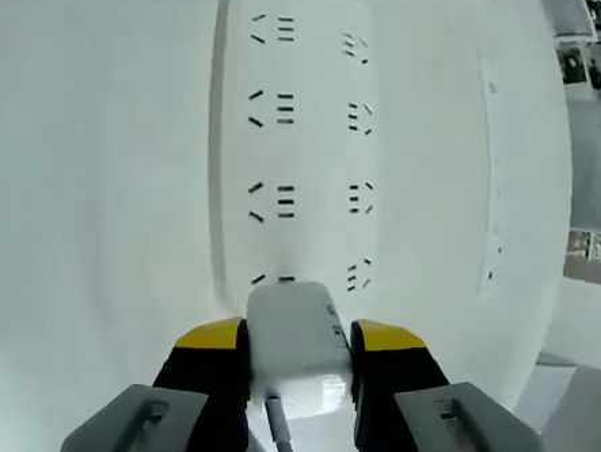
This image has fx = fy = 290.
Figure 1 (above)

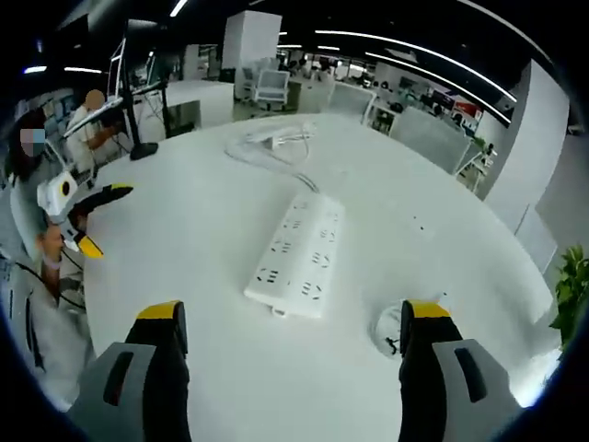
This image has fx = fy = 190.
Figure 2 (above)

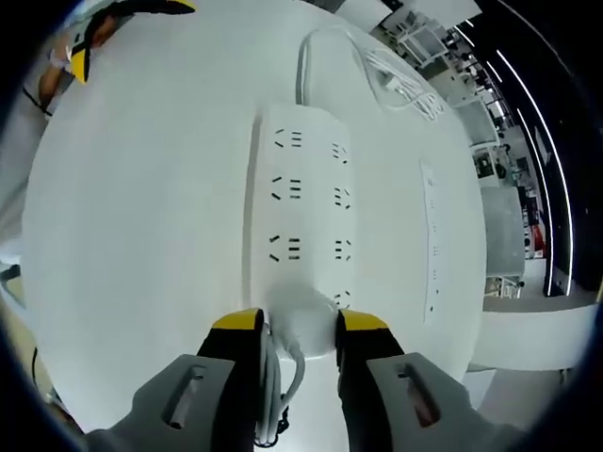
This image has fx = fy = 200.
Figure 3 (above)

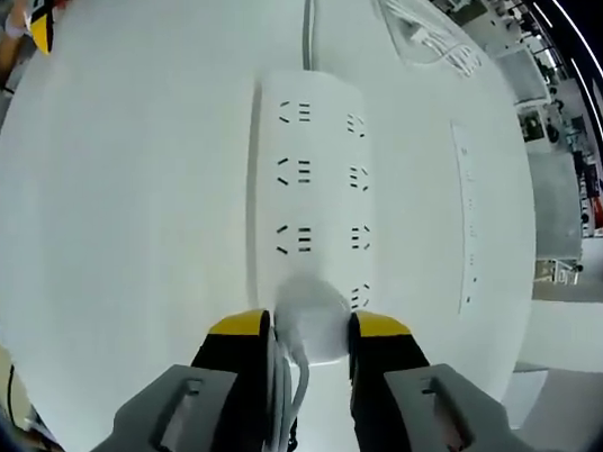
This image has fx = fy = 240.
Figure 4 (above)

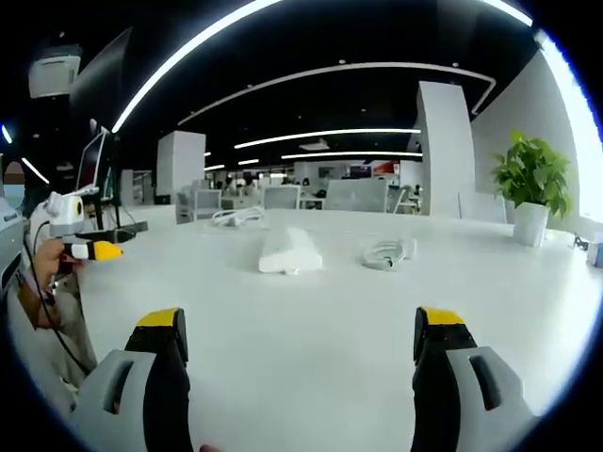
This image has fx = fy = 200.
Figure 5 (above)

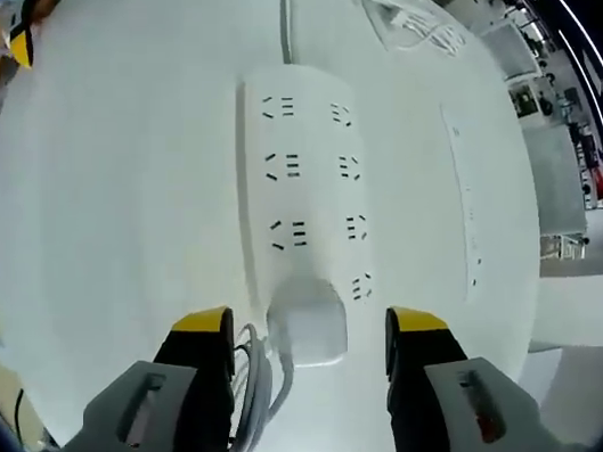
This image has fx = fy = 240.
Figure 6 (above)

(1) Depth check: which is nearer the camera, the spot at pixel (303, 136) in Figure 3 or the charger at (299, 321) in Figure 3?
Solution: The charger at (299, 321) in Figure 3.
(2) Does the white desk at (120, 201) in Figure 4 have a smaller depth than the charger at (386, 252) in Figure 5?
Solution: Yes.
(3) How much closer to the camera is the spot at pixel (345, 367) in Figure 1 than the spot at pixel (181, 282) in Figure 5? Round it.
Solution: 0.16 m.
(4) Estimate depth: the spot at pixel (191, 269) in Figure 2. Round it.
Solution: 0.24 m.
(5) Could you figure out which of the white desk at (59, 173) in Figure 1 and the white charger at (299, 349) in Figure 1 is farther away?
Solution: The white desk.
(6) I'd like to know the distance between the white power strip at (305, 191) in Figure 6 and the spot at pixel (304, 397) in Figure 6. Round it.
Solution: 0.19 m.
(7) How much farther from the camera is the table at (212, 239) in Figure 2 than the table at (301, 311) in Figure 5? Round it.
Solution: 0.08 m.
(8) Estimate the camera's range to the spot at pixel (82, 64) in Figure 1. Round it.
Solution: 0.11 m.
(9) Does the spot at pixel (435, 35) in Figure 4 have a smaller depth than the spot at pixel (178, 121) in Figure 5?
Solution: Yes.
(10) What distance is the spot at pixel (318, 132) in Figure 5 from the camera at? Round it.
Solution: 4.38 m.
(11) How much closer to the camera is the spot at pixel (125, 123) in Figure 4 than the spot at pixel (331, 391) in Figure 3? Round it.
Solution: 0.04 m.
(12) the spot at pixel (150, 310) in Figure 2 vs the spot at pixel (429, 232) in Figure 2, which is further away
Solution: The spot at pixel (429, 232) in Figure 2.
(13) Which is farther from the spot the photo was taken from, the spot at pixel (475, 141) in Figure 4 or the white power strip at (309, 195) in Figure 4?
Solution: The spot at pixel (475, 141) in Figure 4.
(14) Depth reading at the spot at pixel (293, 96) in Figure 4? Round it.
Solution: 0.16 m.
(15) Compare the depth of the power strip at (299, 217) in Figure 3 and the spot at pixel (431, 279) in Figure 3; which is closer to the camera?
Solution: The power strip at (299, 217) in Figure 3.
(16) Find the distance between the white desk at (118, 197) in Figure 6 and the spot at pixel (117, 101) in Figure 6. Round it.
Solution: 0.08 m.
